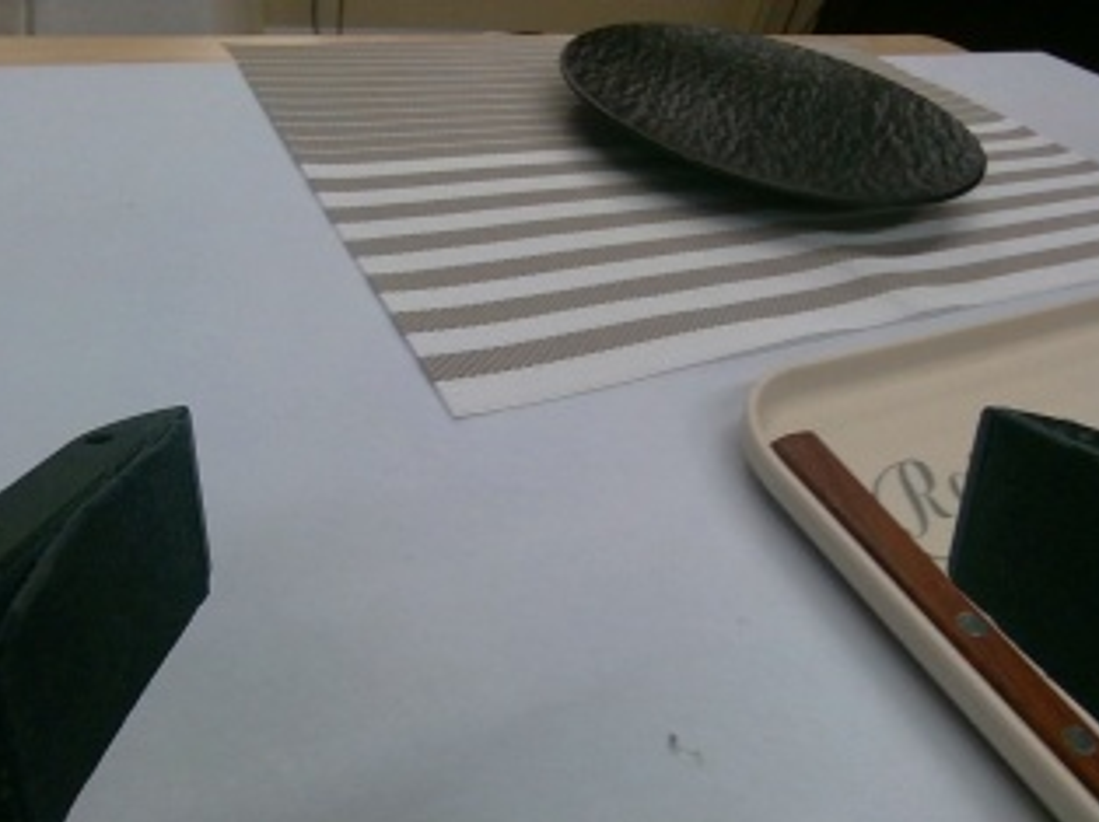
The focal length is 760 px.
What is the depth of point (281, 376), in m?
0.212
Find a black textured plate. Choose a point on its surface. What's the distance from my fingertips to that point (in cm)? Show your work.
Where the fingertips would meet: pixel (565, 433), depth ~ 11.2 cm
Black textured plate: pixel (761, 110), depth ~ 39.9 cm
Forward = object depth - fingertip depth = 39.9 - 11.2 = 28.7 cm
Right of the fingertips ~ 12.9 cm
Down from the fingertips ~ -16.6 cm
Straight-line distance = sqrt(forward**2 + right**2 + down**2) = sqrt(28.7**2 + 12.9**2 + (-16.6)**2) = 35.6 cm
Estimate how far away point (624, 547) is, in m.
0.185
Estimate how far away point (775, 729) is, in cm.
15.6
